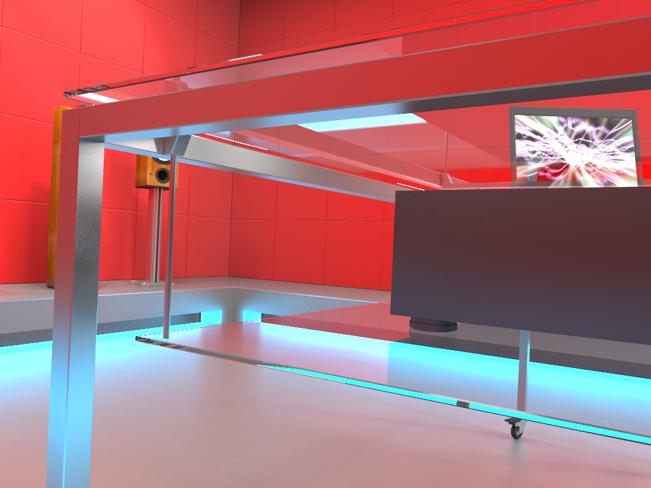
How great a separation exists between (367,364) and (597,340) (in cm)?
32

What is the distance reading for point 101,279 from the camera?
153 inches

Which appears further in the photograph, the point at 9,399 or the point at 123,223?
the point at 123,223

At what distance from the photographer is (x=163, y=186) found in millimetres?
3607

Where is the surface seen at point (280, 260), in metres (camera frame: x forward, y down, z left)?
(4.63, 0.13, 0.37)

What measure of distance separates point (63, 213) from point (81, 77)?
3681mm

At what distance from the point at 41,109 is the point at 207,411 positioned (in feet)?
8.29

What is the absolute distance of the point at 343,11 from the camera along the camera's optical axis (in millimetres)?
4350

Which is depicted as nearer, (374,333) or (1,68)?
(374,333)

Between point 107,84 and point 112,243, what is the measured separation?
376cm

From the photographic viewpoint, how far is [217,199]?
189 inches

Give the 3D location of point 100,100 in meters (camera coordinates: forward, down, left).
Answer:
(0.47, -0.12, 0.19)

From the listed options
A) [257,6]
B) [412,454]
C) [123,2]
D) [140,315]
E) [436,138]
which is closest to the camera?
[436,138]

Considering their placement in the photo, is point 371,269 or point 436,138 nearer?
point 436,138

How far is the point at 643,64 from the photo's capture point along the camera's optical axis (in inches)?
9.3

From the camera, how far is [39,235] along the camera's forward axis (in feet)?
11.5

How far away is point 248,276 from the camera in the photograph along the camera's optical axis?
190 inches

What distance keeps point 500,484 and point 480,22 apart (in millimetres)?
1360

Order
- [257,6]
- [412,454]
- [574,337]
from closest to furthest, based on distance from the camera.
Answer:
[574,337] < [412,454] < [257,6]

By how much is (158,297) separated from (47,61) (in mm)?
1639

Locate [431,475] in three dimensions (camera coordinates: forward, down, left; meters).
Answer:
(1.42, 0.59, -0.27)

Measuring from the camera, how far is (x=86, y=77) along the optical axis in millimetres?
3732

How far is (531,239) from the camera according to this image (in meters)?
0.56
